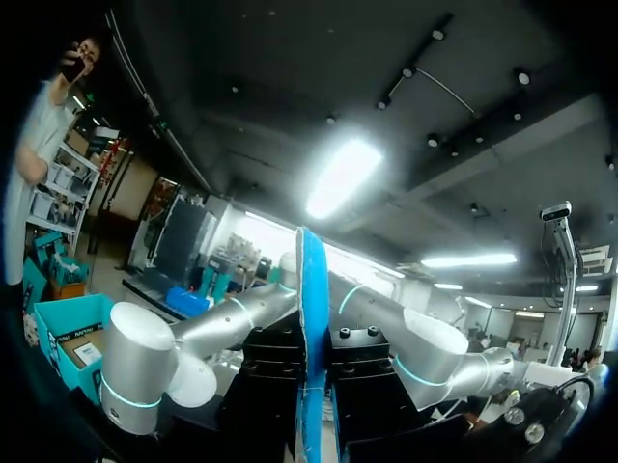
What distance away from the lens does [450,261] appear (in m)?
3.503

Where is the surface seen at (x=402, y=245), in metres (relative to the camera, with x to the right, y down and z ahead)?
(2.433, 0.174, 5.567)

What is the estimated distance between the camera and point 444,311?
6237 mm

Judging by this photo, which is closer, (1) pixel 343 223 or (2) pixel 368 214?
(2) pixel 368 214

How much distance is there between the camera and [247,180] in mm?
5561

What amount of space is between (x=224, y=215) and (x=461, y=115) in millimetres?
6723

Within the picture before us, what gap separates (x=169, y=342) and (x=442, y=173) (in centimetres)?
273.3

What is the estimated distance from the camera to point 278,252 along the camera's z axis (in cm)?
652.7

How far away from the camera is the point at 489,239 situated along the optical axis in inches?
121.47

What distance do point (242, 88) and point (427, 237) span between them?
4824 mm

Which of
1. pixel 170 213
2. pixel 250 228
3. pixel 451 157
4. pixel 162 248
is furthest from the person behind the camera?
pixel 250 228

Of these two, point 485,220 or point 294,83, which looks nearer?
point 294,83

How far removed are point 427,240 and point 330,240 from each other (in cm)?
285.7

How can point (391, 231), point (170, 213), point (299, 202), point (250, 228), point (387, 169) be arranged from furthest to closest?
point (250, 228)
point (299, 202)
point (391, 231)
point (170, 213)
point (387, 169)

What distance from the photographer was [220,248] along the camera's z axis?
6.162 m

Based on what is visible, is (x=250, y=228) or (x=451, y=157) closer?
(x=451, y=157)

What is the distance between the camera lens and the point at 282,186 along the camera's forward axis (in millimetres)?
5143

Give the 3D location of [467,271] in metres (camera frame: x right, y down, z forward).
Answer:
(4.354, 0.934, 4.715)

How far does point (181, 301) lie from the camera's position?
1.181 m

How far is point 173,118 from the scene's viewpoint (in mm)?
2327

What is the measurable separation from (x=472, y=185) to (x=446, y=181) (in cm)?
78.1

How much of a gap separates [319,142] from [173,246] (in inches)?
93.22

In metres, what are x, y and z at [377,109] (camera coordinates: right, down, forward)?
(0.690, -1.529, 1.965)
